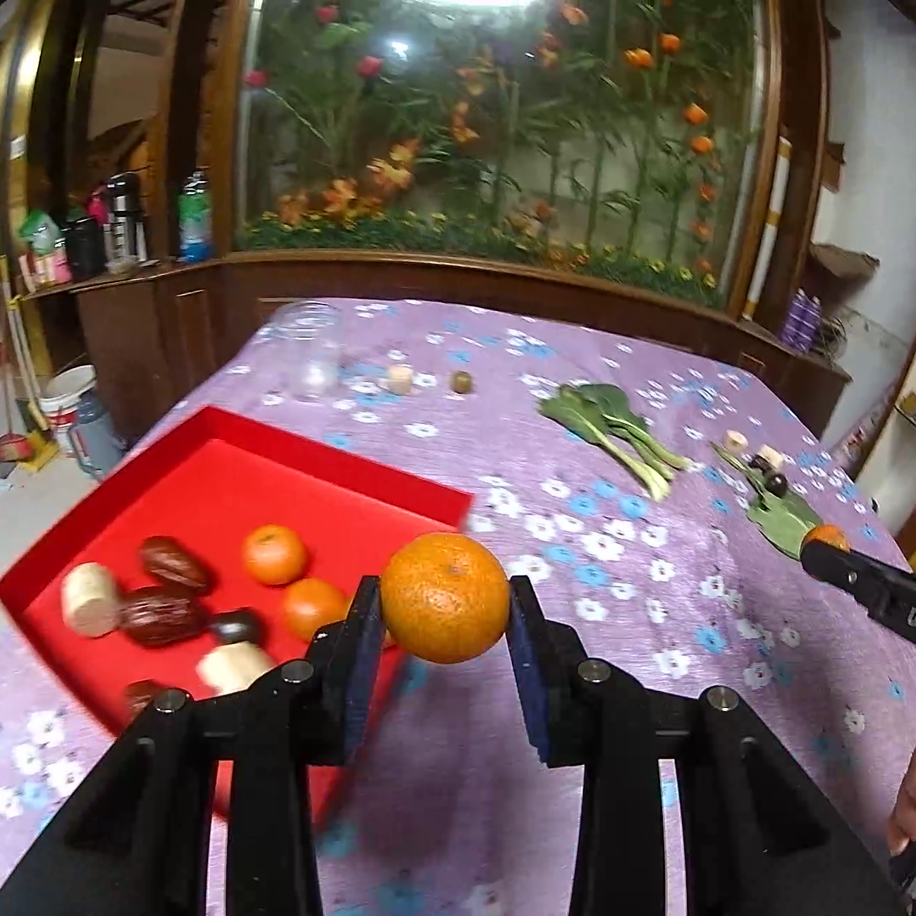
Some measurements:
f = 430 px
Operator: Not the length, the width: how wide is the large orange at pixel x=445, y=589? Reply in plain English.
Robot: About 0.033 metres, judging by the image.
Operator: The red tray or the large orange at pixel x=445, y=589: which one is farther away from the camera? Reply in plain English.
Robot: The more distant is the red tray.
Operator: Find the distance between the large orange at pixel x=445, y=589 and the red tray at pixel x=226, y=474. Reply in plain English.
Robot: Somewhere around 0.266 metres.
